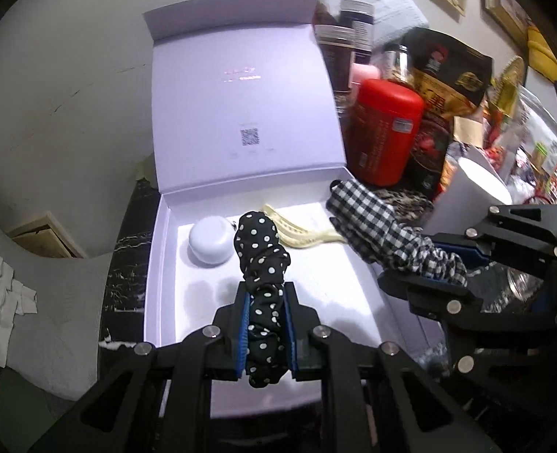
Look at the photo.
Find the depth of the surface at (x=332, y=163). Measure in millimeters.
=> 258mm
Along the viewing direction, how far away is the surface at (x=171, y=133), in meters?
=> 0.218m
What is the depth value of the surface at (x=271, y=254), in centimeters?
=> 12.1cm
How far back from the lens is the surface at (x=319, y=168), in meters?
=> 0.256m
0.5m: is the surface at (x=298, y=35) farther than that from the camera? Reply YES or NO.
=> NO
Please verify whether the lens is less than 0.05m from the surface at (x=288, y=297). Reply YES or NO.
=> NO
